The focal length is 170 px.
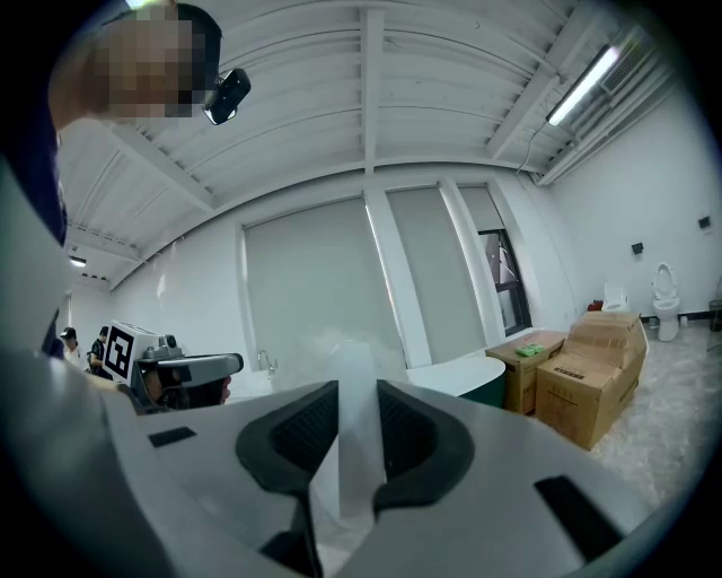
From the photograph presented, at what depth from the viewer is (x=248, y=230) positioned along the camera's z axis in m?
1.784

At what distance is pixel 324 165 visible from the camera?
4.943 feet

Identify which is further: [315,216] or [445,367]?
[315,216]

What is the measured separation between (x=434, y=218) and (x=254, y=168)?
6.836 feet

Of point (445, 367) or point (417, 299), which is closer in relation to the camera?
point (445, 367)

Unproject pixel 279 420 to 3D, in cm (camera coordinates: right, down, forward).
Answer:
(-3.6, 5.7, 6.1)

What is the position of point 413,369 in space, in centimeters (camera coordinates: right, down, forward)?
(47.3, 70.6, 142.6)

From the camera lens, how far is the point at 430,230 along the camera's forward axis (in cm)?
182.1

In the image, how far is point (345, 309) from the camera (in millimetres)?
1663

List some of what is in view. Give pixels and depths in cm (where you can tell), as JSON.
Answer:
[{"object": "bathtub", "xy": [457, 376], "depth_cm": 108.2}, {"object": "white handle", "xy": [352, 435]}]

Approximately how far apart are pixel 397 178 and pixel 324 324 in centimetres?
179.7

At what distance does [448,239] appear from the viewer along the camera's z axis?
1.808 m

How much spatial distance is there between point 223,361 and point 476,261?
210.3 centimetres

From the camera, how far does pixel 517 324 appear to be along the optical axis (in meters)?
1.846

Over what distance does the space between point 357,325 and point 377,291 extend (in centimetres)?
39.0

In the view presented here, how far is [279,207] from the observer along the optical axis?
1.710 m

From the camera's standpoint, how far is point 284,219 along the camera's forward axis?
1.802 meters
